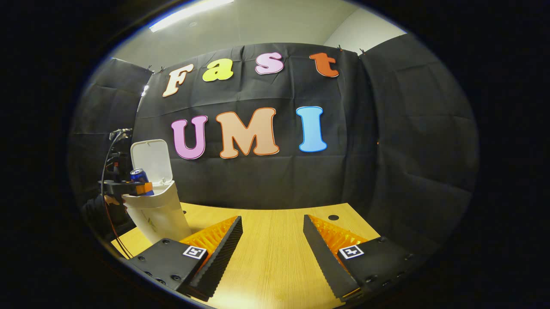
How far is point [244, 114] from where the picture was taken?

~73.9 centimeters

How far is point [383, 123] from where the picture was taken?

~65.7 centimeters

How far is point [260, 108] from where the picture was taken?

~73.0 centimeters

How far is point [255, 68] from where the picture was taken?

~70.8 centimeters

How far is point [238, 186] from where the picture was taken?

~79.0 centimeters

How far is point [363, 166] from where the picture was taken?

~74.3 centimeters

